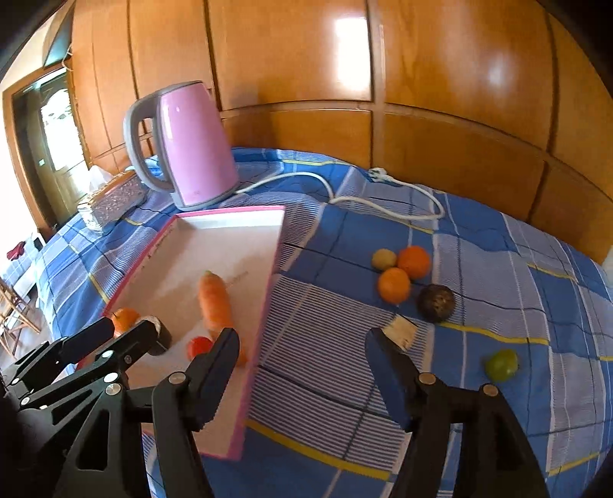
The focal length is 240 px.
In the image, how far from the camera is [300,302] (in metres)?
0.23

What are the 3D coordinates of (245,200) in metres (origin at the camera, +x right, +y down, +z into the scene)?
(-0.094, -0.114, 0.381)

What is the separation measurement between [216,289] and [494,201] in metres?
0.53

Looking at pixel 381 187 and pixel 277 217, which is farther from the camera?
pixel 381 187

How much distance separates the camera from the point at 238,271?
0.870ft

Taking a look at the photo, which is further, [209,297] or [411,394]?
[209,297]

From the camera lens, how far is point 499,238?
0.896 feet

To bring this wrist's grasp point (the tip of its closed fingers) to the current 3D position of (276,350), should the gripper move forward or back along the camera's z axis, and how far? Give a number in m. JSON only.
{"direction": "forward", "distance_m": 0.063}

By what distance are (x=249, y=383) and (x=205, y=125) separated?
0.38 metres

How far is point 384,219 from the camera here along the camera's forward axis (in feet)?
1.02

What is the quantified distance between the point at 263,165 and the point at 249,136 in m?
0.09

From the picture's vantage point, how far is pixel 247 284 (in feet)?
0.81

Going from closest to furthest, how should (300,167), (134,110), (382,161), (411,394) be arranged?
(411,394) → (134,110) → (382,161) → (300,167)

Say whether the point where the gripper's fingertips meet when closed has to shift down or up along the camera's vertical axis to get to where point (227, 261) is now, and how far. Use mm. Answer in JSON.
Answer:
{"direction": "up", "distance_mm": 44}

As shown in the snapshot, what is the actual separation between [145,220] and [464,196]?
2.169 ft

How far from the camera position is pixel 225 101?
0.45 meters

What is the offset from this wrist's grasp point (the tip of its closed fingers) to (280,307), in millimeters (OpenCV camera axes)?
(-21, 3, 98)

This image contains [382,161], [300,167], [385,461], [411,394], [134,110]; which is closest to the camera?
[411,394]

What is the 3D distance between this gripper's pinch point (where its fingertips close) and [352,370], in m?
0.08

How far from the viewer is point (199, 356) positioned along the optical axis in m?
0.09

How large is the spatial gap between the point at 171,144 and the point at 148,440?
15.87 inches

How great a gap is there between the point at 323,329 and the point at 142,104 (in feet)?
1.35

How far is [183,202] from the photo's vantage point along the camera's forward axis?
0.39 meters

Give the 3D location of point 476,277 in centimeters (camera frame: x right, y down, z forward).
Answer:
(21.8, 1.3, 23.4)

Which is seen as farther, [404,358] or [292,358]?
[292,358]

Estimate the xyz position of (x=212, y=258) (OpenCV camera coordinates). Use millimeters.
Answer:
(-113, -11, 285)

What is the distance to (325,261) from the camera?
0.27 meters
